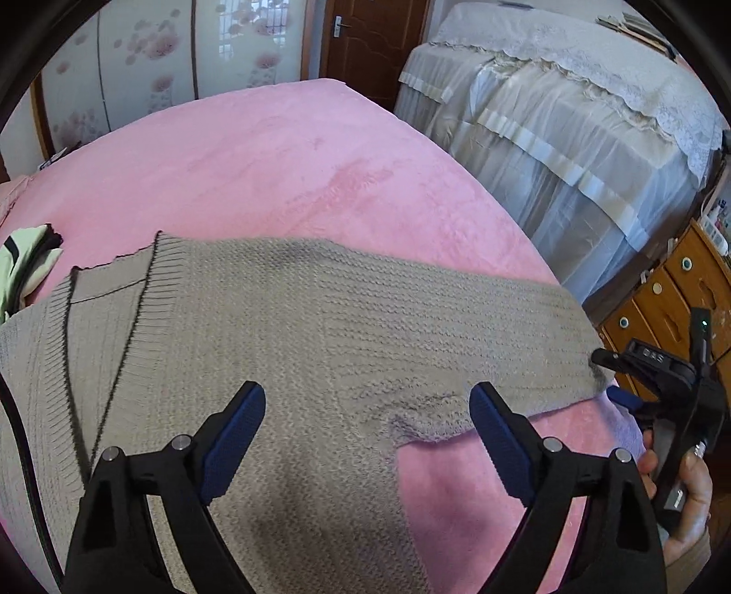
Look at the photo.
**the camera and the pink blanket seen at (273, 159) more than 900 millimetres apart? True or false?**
false

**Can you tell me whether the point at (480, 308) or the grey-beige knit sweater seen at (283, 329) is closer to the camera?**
grey-beige knit sweater seen at (283, 329)

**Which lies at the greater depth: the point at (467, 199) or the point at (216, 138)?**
point at (216, 138)

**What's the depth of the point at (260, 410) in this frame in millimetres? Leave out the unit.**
103

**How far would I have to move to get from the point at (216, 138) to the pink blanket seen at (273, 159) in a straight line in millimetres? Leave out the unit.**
225

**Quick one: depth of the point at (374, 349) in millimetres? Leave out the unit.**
192

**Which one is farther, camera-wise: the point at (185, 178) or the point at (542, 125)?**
point at (542, 125)

